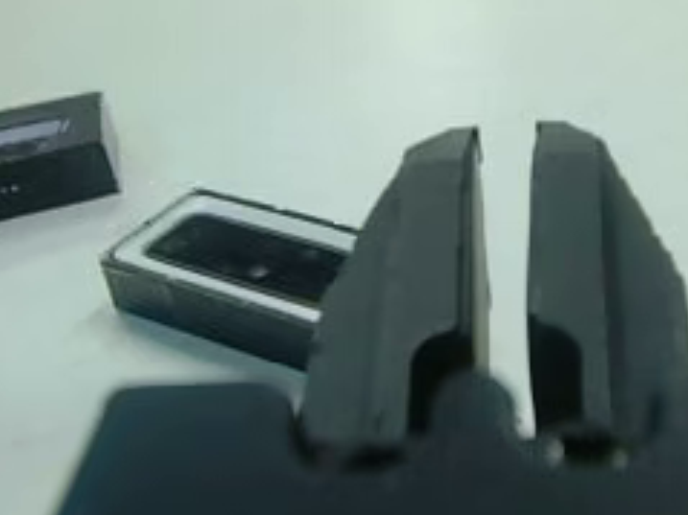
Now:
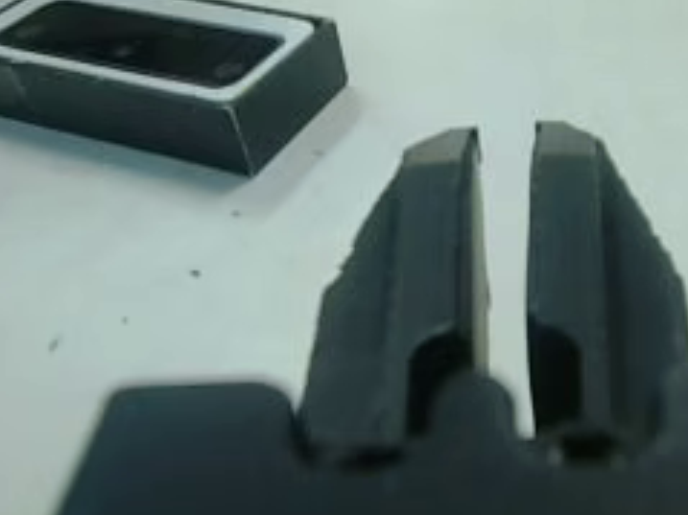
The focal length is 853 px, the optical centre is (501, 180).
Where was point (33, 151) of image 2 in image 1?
[170, 353]
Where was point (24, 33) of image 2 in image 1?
[171, 246]
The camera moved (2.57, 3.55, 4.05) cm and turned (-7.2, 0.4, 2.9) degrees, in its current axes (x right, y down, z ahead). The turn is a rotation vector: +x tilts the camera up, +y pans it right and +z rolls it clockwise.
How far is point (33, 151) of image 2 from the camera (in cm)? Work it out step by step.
Same point in image 1: (170, 353)
Lens distortion: small
With the camera's turn undone = (170, 353) rotated by (7.2, -0.4, -2.9) degrees = (176, 260)
Disparity in x = 176 − 33 = 143 px
Pixels from centre = 176 − 501 = -325 px
Depth = (focal length × move right − pixels from centre × move ahead) / disparity = (853 × 2.57 − (-325) × 4.05) / 143 = (2192.21 − (-1316.25)) / 143 = 3508.46 / 143 = 24.5 cm
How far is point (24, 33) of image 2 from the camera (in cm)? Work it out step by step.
Same point in image 1: (171, 246)
Lens distortion: small
With the camera's turn undone = (171, 246) rotated by (7.2, -0.4, -2.9) degrees = (166, 155)
Disparity in x = 166 − 24 = 142 px
Pixels from centre = 166 − 501 = -335 px
Depth = (focal length × move right − pixels from centre × move ahead) / disparity = (853 × 2.57 − (-335) × 4.05) / 142 = (2192.21 − (-1356.75)) / 142 = 3548.96 / 142 = 25.0 cm
